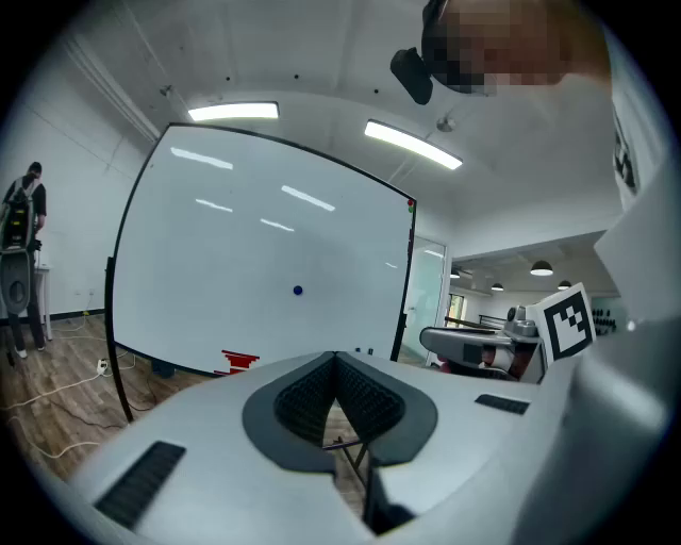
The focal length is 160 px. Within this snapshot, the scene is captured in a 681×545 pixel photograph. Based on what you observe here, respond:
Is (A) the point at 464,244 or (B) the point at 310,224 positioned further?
(A) the point at 464,244

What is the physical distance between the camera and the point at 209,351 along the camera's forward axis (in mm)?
395

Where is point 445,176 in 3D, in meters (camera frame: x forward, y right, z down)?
(2.299, 1.850, -1.696)

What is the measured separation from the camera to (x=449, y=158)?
150.3 centimetres

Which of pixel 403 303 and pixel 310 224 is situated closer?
pixel 310 224

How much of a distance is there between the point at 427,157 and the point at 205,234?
7.637 feet

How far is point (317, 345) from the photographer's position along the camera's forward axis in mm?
539

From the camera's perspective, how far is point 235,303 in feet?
1.443

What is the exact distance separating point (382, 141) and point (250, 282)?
280.3 centimetres

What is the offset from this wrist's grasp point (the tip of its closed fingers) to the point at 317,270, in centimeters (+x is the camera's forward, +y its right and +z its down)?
(43.5, -8.7, -5.7)

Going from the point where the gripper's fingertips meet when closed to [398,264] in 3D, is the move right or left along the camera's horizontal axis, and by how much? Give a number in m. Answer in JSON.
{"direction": "right", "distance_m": 0.248}

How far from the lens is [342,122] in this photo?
1.905 m

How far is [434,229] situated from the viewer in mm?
2991

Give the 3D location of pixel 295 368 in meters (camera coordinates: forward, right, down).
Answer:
(0.083, -0.026, 0.056)

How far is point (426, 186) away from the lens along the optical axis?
106.03 inches

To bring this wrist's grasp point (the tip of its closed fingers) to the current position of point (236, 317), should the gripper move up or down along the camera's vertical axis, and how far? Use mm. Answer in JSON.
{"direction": "down", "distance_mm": 90}

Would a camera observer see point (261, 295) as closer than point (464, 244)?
Yes

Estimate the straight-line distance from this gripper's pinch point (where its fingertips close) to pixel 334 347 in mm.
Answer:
509

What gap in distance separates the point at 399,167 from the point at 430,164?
52.1 cm

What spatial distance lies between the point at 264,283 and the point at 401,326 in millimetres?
607

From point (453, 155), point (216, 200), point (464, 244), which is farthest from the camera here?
point (464, 244)

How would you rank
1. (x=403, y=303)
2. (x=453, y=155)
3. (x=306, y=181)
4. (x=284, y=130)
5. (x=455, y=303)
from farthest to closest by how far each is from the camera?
(x=455, y=303), (x=284, y=130), (x=453, y=155), (x=403, y=303), (x=306, y=181)

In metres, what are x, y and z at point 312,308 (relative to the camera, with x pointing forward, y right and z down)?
(0.535, -0.097, 0.124)

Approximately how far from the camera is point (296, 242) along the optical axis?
1.697ft

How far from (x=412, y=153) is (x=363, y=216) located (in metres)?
2.370

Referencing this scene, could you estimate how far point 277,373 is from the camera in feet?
0.244

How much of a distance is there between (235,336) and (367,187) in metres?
0.743
